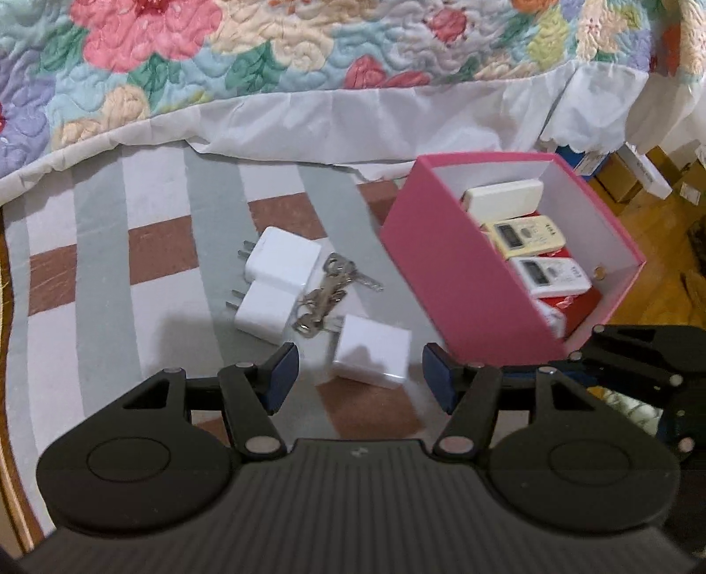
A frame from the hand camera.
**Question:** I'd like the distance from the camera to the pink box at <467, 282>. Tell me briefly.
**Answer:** About 25.3 cm from the camera.

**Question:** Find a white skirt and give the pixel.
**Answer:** <353, 119>

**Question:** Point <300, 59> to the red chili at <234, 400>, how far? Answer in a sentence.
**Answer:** I can't answer that: there isn't a red chili in the photo.

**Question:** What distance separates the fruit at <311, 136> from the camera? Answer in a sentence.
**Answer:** I can't find the fruit in this picture.

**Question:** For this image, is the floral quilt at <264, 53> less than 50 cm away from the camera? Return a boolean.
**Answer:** True

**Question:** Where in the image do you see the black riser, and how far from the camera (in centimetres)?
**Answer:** I don't see the black riser anywhere in the frame.

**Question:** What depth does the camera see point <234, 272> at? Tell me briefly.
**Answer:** Close to 28.8 cm.

